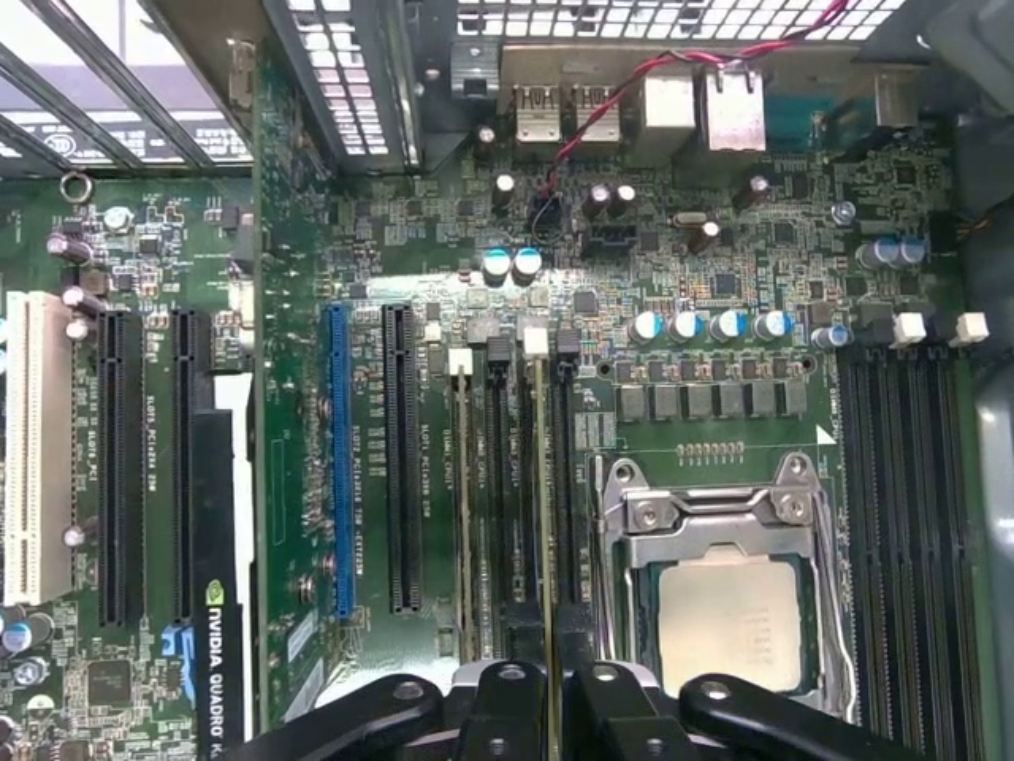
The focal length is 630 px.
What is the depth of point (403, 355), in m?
0.187
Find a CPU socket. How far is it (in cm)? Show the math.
Location: (731, 585)
Opposite edges: (607, 591), (836, 584)
Size in pixels = sqrt((836 - 607)^2 + (591 - 584)^2) = 229 px
Real size ≈ 7.2 cm
Depth = focal length * real size / size in pixels = 630 * 7.2 / 229 = 19.8 cm
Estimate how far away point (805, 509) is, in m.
0.191
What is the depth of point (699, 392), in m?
0.191
